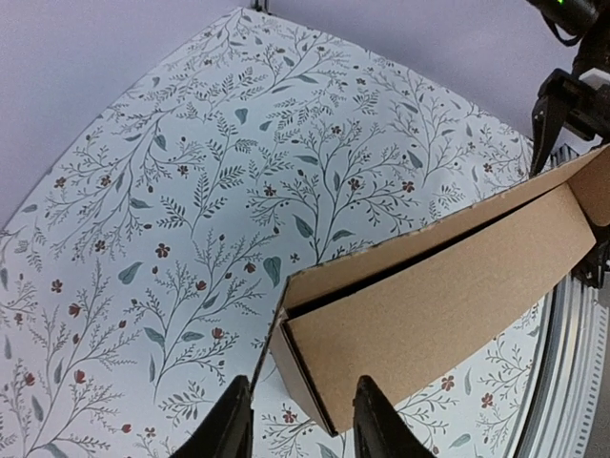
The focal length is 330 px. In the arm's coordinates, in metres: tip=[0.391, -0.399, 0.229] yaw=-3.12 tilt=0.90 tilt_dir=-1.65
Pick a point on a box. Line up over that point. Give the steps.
Box: pixel (395, 312)
Where the gripper would land: (274, 380)
Offset right in the picture ≈ 0.052 m
Offset up in the picture ≈ 0.035 m
Picture right, in the arm's axes = (cos(yaw), sin(yaw)) = (cos(-3.12), sin(-3.12)) = (-1.000, -0.022)
Picture up, in the arm's axes = (-sin(yaw), cos(yaw)) = (0.022, -1.000)
Move = offset right × picture right + offset up × picture up = 0.052 × (-1.000, -0.022) + 0.035 × (0.022, -1.000) = (-0.051, -0.036) m
Goal = tip + move = (0.391, -0.399) + (-0.051, -0.036) = (0.340, -0.435) m
Distance to move = √((-0.051)² + (-0.036)²) = 0.062 m
Already lined up (within 0.02 m)? 0.062 ≥ 0.02, so no
